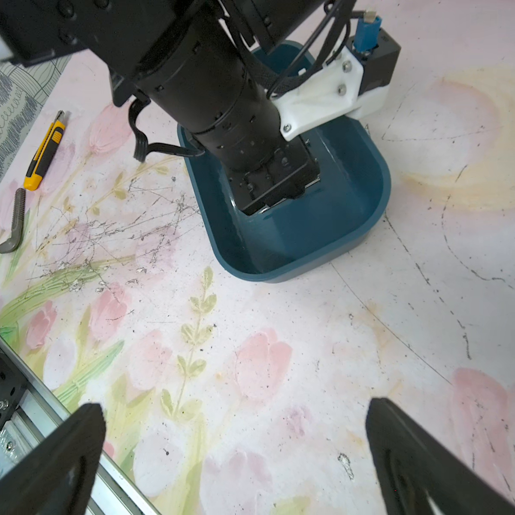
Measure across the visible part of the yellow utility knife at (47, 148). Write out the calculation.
Actual size: about 15.1 cm
Endpoints: (27, 189), (63, 116)
Apparent size = sqrt((63 - 27)^2 + (189 - 116)^2) = 81 px
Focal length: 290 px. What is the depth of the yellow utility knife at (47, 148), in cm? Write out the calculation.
Distance from the camera = focal length * actual size / apparent size = 290 * 15.1 / 81 = 54.1 cm
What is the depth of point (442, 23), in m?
0.324
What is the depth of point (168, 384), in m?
0.324
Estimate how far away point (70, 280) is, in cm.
43.5
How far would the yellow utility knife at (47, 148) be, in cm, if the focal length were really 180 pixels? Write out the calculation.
Distance from the camera = focal length * actual size / apparent size = 180 * 15.1 / 81 = 33.6 cm
